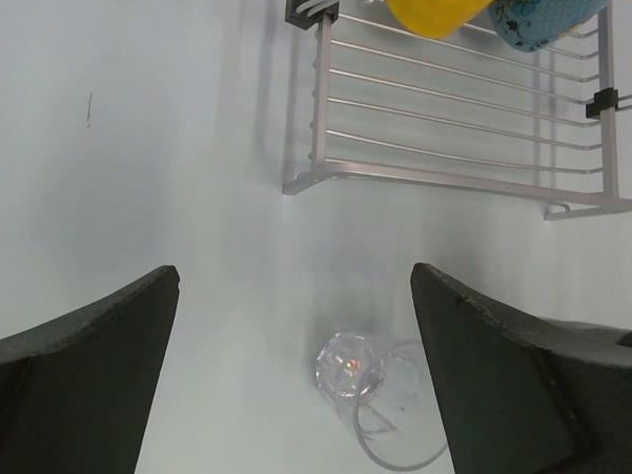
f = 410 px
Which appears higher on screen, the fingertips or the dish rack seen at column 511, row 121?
The dish rack seen at column 511, row 121 is higher in the picture.
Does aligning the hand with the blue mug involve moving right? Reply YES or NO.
YES
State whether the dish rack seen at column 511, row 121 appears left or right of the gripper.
Right, no doubt.
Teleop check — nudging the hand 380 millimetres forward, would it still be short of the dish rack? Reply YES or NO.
NO
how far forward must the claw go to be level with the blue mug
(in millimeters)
266 millimetres from the fingertips.
